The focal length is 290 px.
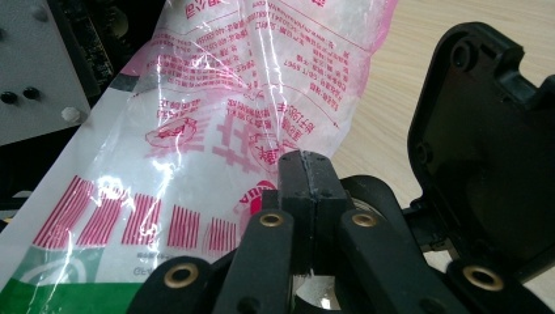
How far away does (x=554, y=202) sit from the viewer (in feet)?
0.239

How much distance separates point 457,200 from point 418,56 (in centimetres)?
27.3

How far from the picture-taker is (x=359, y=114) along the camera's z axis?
0.302 meters

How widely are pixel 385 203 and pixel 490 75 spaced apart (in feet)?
0.253

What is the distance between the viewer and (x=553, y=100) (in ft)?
0.219

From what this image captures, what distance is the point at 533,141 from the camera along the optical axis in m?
0.075

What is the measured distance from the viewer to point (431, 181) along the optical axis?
0.132 metres

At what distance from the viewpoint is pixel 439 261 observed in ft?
0.634

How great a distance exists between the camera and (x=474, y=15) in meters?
0.353

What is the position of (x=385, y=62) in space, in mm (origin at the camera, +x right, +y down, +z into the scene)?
(132, -115, 345)

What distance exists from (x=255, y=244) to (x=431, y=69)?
9.7 centimetres

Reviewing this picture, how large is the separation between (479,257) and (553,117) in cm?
5.9

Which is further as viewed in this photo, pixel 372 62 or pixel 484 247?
pixel 372 62

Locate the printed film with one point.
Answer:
(216, 131)

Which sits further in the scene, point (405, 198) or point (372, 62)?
point (372, 62)

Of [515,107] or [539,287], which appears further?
[539,287]

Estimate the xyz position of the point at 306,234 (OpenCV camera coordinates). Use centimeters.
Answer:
(0.9, 2.2, 8.2)

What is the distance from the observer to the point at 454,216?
119mm
